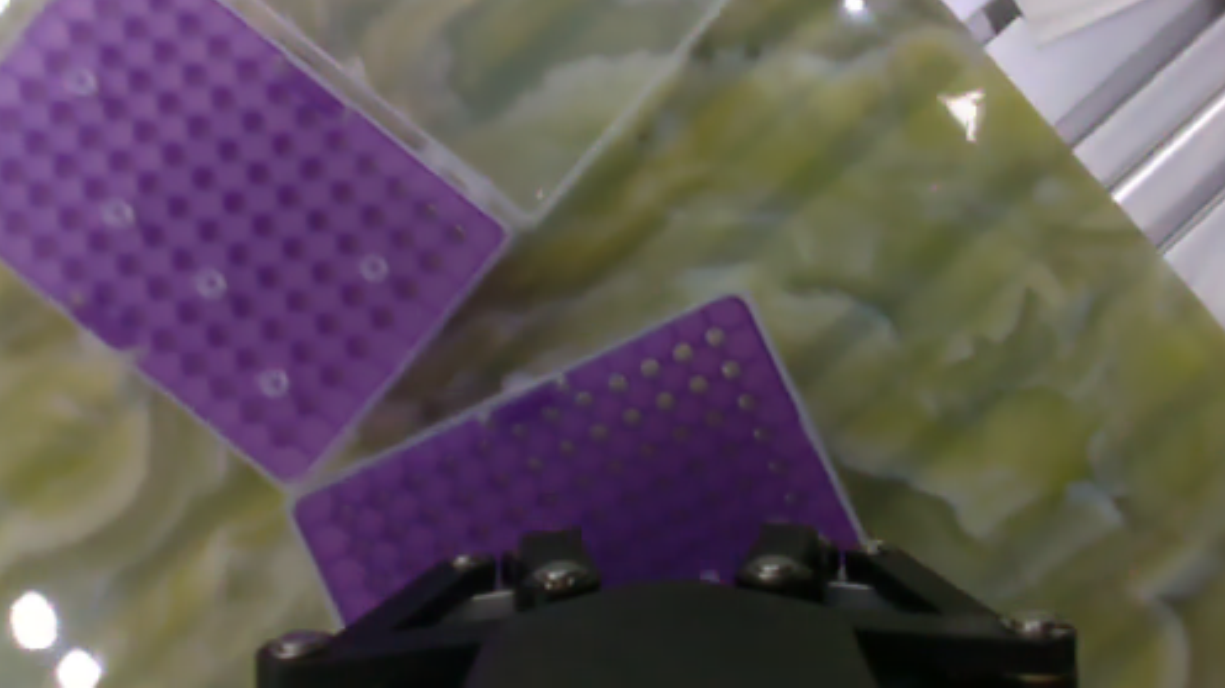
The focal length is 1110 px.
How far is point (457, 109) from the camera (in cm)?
31.5
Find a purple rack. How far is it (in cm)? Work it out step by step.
Position in the image: (227, 223)
Opposite edges: (10, 51), (405, 366)
Size in pixels = √((405 - 10)² + (366 - 51)²) = 505 px
Physical size ≈ 11.9 cm
Depth = focal length × physical size / size in pixels = 1110 × 11.9 / 505 = 26.2 cm
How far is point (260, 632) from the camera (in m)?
0.310
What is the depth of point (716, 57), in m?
0.320
